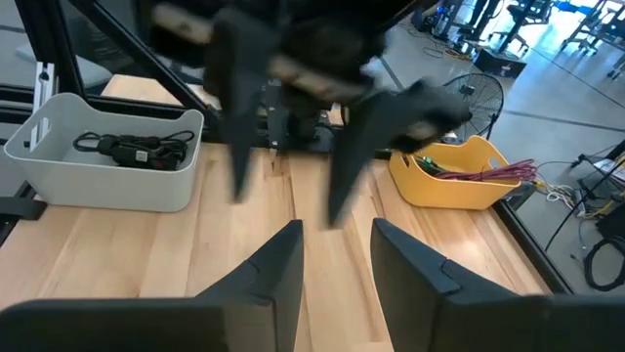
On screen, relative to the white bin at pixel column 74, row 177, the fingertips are lower.
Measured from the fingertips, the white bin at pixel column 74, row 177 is 0.365 m away.
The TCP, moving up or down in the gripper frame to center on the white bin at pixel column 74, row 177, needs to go 0.067 m down.
